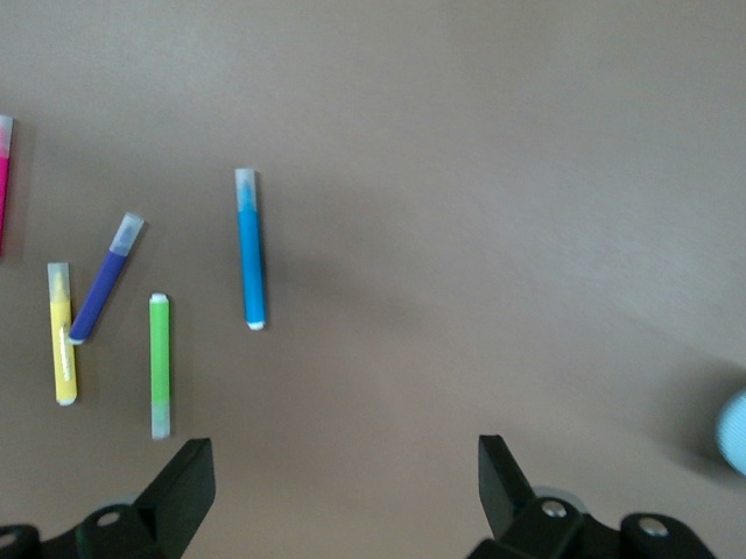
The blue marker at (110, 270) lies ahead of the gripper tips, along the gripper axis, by 23.0 centimeters.
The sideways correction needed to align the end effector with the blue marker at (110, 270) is 21.6 centimeters left.
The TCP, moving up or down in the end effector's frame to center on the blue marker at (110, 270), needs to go 4.3 centimeters up.
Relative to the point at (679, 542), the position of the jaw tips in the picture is higher.
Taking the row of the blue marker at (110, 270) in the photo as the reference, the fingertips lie below it.
